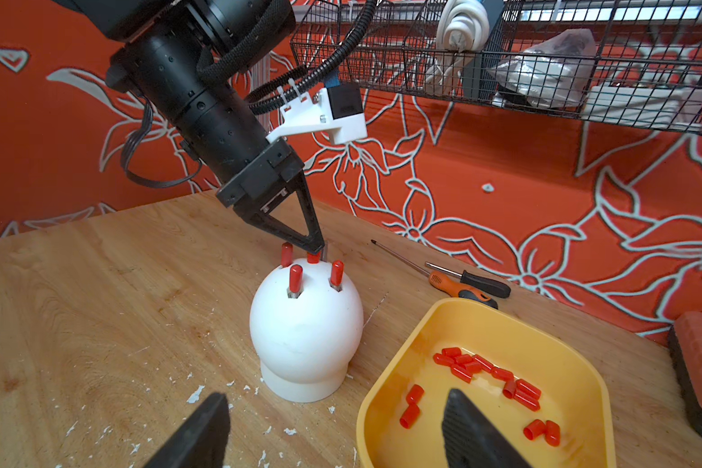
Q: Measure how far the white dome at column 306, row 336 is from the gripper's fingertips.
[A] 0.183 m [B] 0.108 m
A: A
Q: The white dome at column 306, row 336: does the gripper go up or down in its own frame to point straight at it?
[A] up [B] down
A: B
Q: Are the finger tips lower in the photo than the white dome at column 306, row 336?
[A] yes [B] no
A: A
